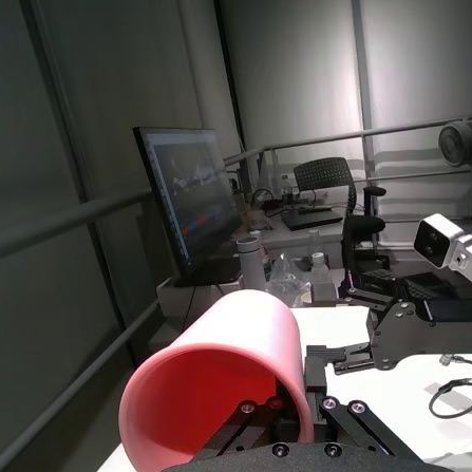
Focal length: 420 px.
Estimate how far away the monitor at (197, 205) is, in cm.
119.1
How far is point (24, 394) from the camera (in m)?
0.993
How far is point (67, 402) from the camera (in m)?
0.861
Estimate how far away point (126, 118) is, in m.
1.633
